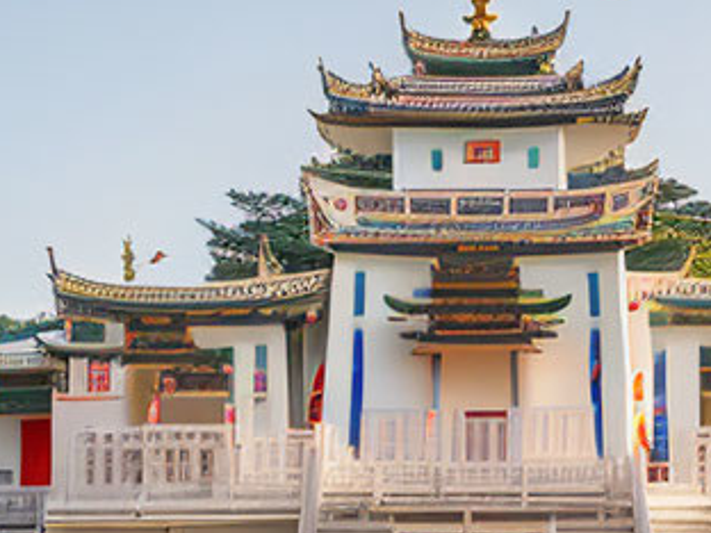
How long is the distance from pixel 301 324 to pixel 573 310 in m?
5.31

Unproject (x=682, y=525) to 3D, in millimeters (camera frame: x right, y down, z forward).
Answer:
(4943, 3914, 28828)

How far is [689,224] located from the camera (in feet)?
178

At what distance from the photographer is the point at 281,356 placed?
34.8m

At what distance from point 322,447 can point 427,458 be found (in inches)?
65.9

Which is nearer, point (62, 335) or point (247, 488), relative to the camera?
point (247, 488)

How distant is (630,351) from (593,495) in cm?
637

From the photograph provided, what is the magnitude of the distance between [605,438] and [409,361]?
12.0 feet

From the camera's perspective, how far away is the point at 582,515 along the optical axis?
27.8 meters

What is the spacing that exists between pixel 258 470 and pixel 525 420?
14.0ft

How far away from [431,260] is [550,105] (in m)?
4.66

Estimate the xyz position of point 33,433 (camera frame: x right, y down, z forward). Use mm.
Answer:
(-6425, 3360, 39164)

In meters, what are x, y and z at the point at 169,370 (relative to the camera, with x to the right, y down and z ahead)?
(-3.35, 1.89, 35.31)

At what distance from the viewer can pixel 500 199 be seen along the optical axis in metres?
34.0

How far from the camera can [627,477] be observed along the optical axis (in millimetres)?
28205

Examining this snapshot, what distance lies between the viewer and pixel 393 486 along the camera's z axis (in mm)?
28548

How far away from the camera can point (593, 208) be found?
33.1 m

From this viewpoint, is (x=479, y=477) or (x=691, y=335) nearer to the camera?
(x=479, y=477)

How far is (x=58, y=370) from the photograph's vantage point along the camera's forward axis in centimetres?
3664

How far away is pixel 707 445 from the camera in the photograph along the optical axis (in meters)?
29.7
